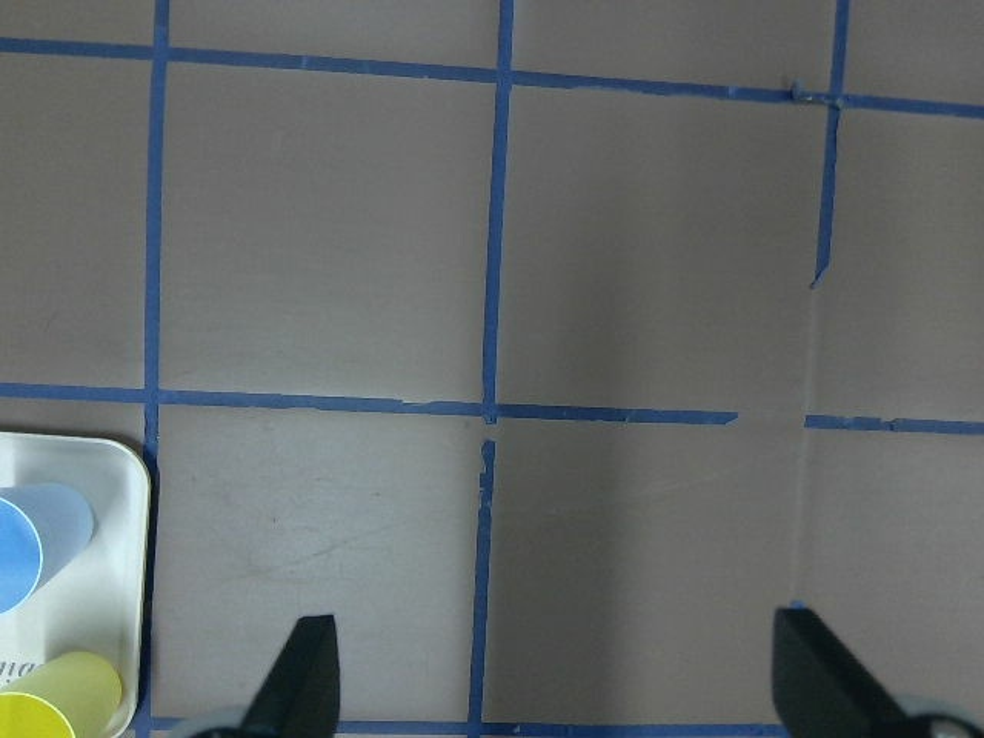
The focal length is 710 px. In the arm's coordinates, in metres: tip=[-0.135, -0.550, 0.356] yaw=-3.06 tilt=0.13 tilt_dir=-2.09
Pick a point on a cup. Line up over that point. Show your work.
Cup: at (46, 518)
Spot straight below the gripper: (482, 447)
Gap right in the image ≈ -0.276 m
Gap up in the image ≈ -0.029 m
Image right, in the arm's axes = (cos(yaw), sin(yaw)) = (cos(-3.06), sin(-3.06)) = (-0.997, -0.082)
Image up, in the arm's axes = (-sin(yaw), cos(yaw)) = (0.082, -0.997)
Move = gap right * image right + gap up * image up = -0.276 * (-0.997, -0.082) + (-0.029) * (0.082, -0.997) = (0.273, 0.052) m
Goal = tip + move = (-0.135, -0.550) + (0.273, 0.052) = (0.138, -0.498) m
Length of the move = sqrt(0.273^2 + 0.052^2) = 0.278 m
Lined up to begin with (within 0.02 m)? 0.278 >= 0.02, so no
